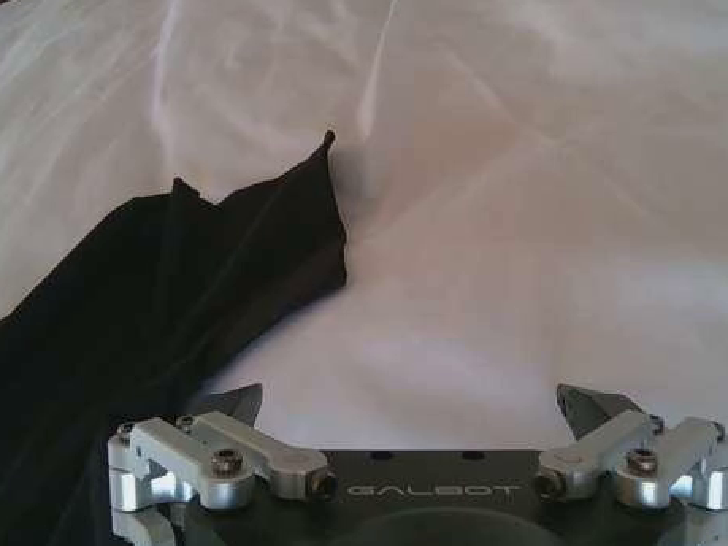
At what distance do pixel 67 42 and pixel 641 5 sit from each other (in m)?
0.768

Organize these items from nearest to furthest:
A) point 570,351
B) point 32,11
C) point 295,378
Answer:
1. point 570,351
2. point 295,378
3. point 32,11

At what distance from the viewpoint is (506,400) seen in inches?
9.35

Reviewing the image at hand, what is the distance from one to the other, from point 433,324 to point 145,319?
18.3 centimetres

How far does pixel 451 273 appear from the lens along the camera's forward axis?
0.291 metres

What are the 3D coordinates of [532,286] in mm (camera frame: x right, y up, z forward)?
(73, -6, 267)

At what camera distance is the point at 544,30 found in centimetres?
41.8

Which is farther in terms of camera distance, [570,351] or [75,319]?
[75,319]

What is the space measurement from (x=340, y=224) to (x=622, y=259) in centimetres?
15.3

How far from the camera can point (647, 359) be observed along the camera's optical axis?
226mm

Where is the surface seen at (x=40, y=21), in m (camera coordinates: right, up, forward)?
(-0.534, 0.416, 1.020)

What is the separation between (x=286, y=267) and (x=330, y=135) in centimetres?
12.1

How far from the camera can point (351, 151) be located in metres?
0.407

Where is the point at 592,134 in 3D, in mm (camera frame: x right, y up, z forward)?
(121, 74, 323)

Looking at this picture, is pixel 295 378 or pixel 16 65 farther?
pixel 16 65

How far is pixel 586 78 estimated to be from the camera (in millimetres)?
361

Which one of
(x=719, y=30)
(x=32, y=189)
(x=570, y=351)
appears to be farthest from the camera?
(x=32, y=189)

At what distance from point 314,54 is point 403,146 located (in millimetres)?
190

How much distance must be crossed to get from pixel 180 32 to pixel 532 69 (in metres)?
0.446

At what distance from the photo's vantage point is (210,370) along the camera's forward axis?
309mm

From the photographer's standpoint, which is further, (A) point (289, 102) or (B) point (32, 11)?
(B) point (32, 11)

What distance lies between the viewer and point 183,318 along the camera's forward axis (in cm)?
34.8

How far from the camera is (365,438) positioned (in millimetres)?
251
